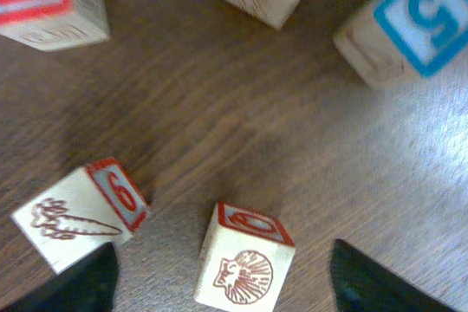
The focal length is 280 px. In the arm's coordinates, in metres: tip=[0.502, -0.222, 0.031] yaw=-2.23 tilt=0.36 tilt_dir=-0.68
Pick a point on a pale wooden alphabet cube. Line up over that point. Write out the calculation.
Pale wooden alphabet cube: at (53, 25)
Where the gripper would land: (222, 250)
Offset right in the image: about -0.059 m
Offset up in the image: about 0.078 m
Image right, in the arm's axes = (cos(yaw), sin(yaw)) = (cos(-2.23), sin(-2.23)) = (-0.612, -0.790)
Image up, in the arm's axes = (-sin(yaw), cos(yaw)) = (0.790, -0.612)
Move = offset right * image right + offset up * image up = -0.059 * (-0.612, -0.790) + 0.078 * (0.790, -0.612) = (0.098, -0.001) m
New position = tip + move = (0.502, -0.222) + (0.098, -0.001) = (0.600, -0.223) m
Distance to move = sqrt(0.098^2 + (-0.001)^2) = 0.098 m
Lined up to begin with (within 0.02 m)? 0.098 >= 0.02, so no
